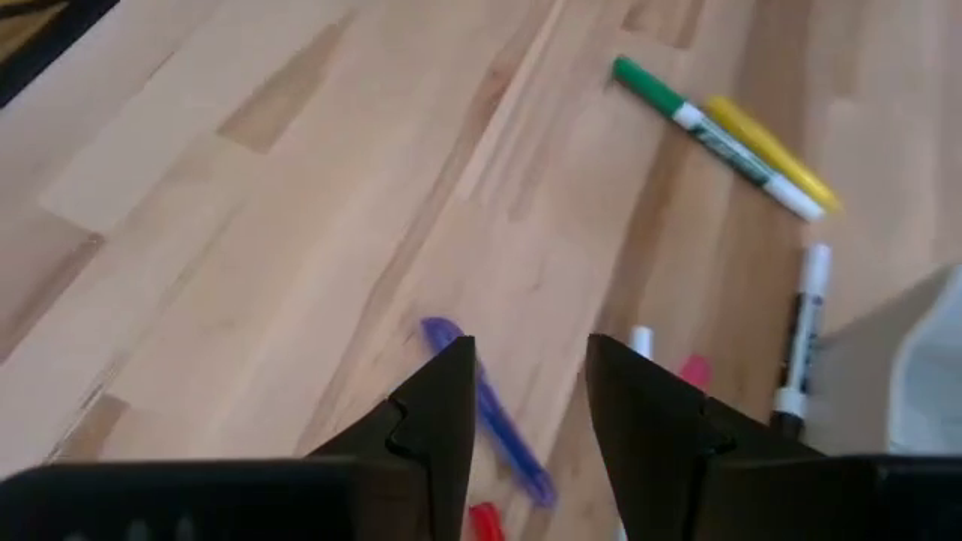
(1) Straight-line distance, gripper fingertips to the green marker at (633,75)? Use a full sentence.
Solution: The separation between the fingertips and the green marker at (633,75) measures 21.7 centimeters.
(2) How far left/right must the TCP travel to sit in line with the yellow marker at (732,119)? Use a full sentence.
Solution: Relative to the jaws, the side-to-side position of the yellow marker at (732,119) is 11.9 centimeters to the right.
(3) How far does the hand need to go straight ahead to be even with the yellow marker at (732,119)? Use a full sentence.
Solution: The forward offset of the yellow marker at (732,119) from the gripper's fingertips along the approach axis is 17.8 centimeters.
